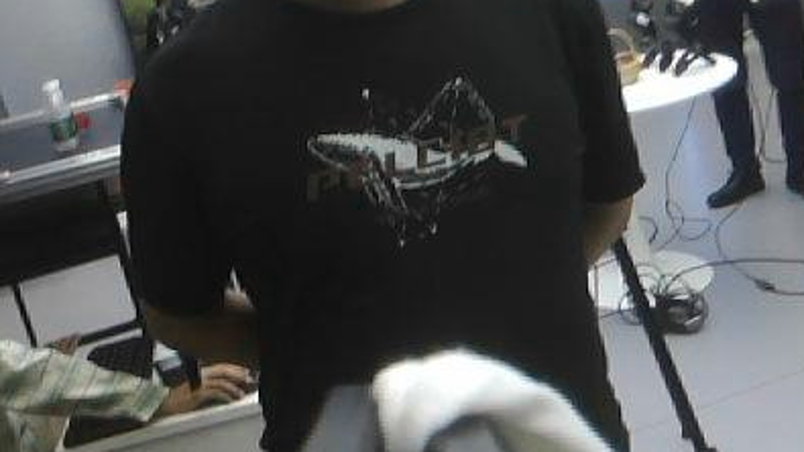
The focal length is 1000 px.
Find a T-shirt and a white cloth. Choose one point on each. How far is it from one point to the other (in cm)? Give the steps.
T-shirt: pixel (391, 170), depth ≈ 67.0 cm
White cloth: pixel (450, 400), depth ≈ 11.0 cm
Difference in the image plane ≈ 3.9 cm
Depth difference = 67.0 - 11.0 = 56.0 cm
Total distance = √(difference in the image plane² + depth difference²) = √(3.9² + 56.0²) = 56.1 cm
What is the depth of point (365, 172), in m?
0.667
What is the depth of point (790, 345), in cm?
259.7
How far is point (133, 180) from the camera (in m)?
0.715
